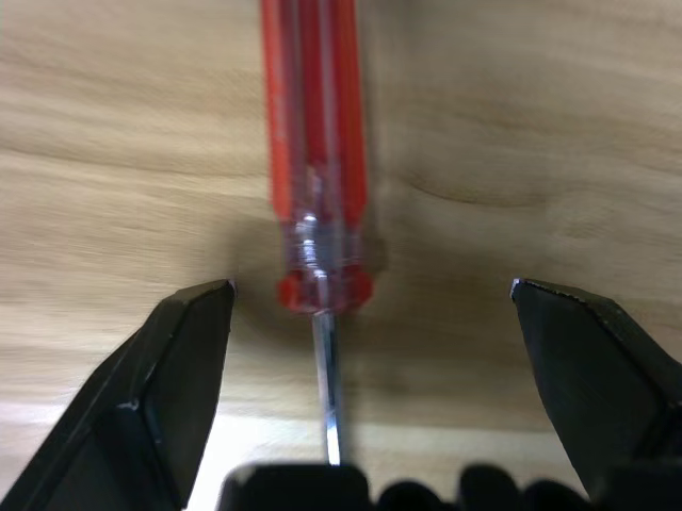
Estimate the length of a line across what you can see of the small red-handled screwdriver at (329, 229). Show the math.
Real size ≈ 1.8 cm
Edge pixels: (282, 233), (359, 228)
Size in pixels = √((359 - 282)² + (233 - 228)²) = 77 px
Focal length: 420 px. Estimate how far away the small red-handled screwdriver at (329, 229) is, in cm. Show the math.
Distance from the camera = focal length × real size / size in pixels = 420 × 1.8 / 77 = 9.8 cm
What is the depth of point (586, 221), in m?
0.117
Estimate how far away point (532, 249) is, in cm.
11.5
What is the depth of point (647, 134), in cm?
12.0
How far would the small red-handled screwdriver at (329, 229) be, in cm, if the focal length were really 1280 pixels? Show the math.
Distance from the camera = focal length × real size / size in pixels = 1280 × 1.8 / 77 = 29.9 cm
